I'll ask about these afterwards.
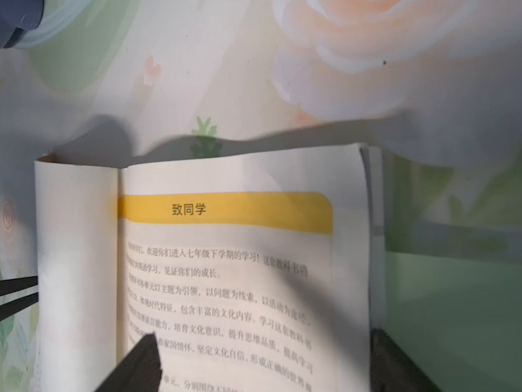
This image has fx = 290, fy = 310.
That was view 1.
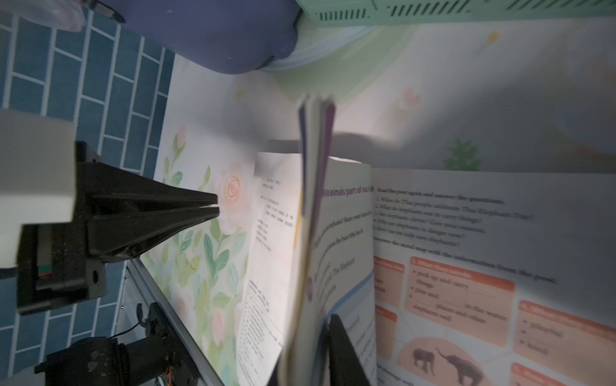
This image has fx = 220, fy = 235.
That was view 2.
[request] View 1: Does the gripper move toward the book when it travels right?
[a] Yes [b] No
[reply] b
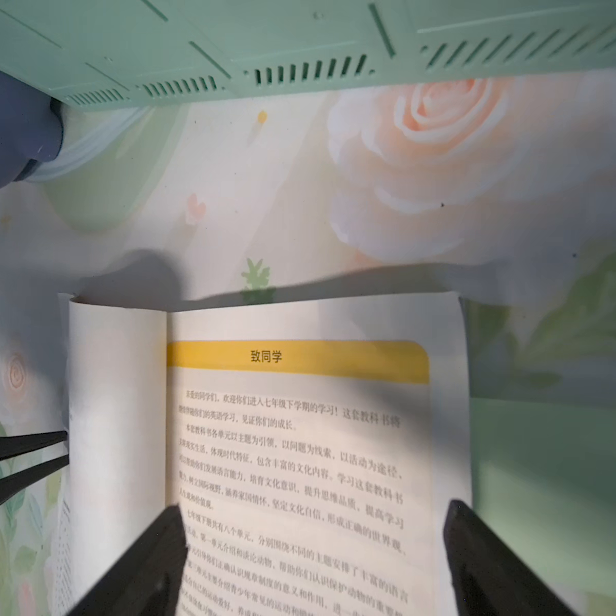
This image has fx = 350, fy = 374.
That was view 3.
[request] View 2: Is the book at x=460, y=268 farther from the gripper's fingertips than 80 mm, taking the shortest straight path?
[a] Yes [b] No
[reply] a
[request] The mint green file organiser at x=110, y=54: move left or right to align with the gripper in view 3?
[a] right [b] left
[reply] a
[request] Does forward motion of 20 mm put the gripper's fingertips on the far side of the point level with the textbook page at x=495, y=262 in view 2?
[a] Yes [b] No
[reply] b
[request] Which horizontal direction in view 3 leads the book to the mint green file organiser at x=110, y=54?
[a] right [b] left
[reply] b
